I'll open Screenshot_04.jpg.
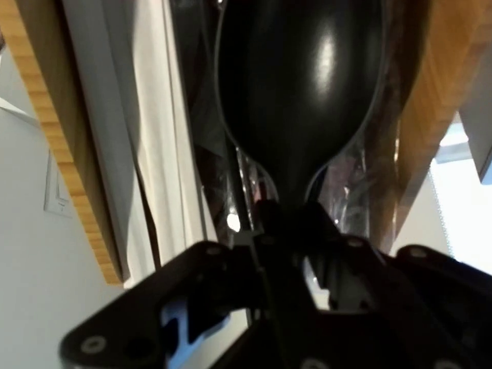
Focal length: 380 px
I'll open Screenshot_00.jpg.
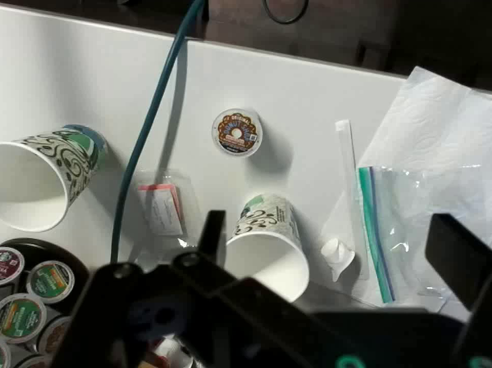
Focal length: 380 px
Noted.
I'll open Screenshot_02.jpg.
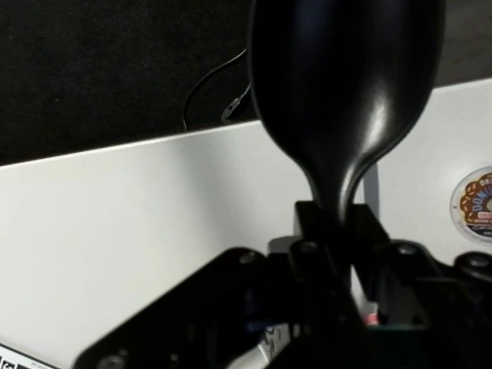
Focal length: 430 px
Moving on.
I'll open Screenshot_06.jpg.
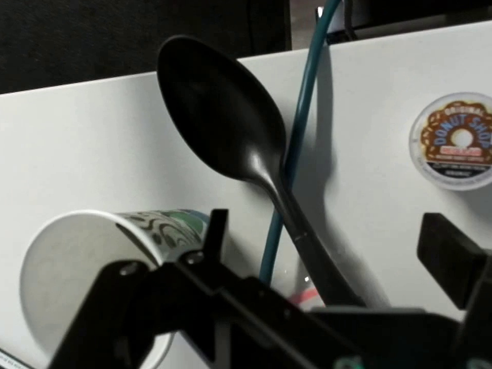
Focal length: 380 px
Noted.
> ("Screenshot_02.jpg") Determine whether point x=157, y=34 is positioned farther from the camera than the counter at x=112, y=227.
Yes
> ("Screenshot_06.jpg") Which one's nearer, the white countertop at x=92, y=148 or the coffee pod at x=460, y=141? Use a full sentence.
Between the white countertop at x=92, y=148 and the coffee pod at x=460, y=141, the one that comes first in depth is the coffee pod.
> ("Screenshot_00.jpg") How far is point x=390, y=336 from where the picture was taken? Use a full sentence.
Point x=390, y=336 has a depth from the camera of 3.4 in.
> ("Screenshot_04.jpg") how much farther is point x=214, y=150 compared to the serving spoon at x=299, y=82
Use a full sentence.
From the viewpoint, point x=214, y=150 is farther than the serving spoon at x=299, y=82 by approximately 1.9 in.
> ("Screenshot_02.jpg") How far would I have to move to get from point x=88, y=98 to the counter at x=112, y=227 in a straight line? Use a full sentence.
Taking depth into account, point x=88, y=98 and the counter at x=112, y=227 are 42.6 in apart.
